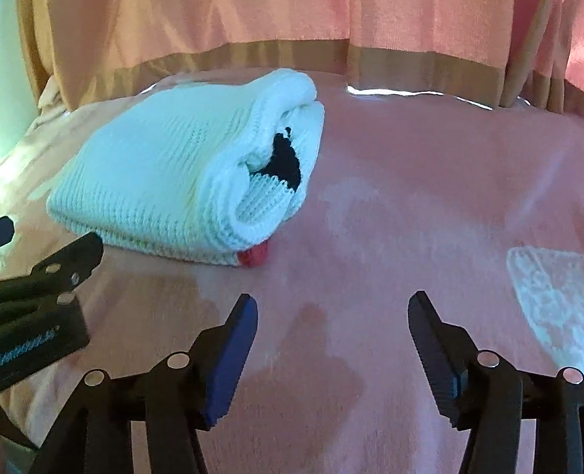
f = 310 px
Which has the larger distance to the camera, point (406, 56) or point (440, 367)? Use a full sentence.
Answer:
Between point (440, 367) and point (406, 56), the one that lies farther from the camera is point (406, 56).
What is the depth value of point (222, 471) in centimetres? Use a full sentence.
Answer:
The camera's distance to point (222, 471) comes out to 12.3 cm.
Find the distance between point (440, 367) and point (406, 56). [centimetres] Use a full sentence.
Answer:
The distance from point (440, 367) to point (406, 56) is 47.6 cm.
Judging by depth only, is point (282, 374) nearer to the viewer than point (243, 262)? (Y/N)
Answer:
Y
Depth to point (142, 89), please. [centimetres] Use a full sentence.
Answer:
In this image, the depth of point (142, 89) is roughly 54.9 cm.
